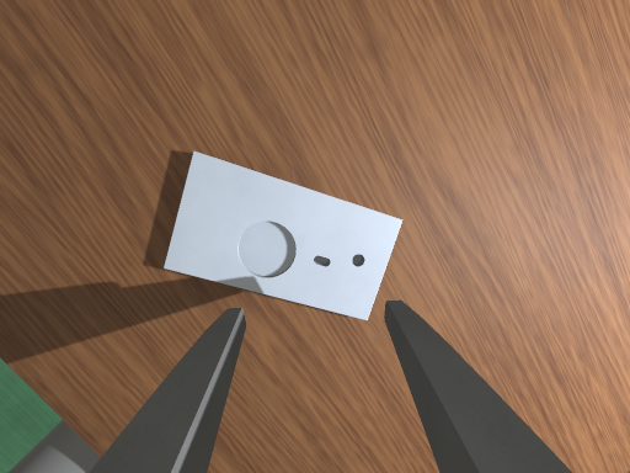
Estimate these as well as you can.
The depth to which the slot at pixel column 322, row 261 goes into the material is 1cm.
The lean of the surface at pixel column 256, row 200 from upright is 90 degrees.
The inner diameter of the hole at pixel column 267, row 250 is 4cm.
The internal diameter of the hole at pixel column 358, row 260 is 1cm.
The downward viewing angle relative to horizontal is 80 degrees.
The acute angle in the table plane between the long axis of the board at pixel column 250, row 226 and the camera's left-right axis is 18 degrees.
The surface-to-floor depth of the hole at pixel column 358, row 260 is 1cm.
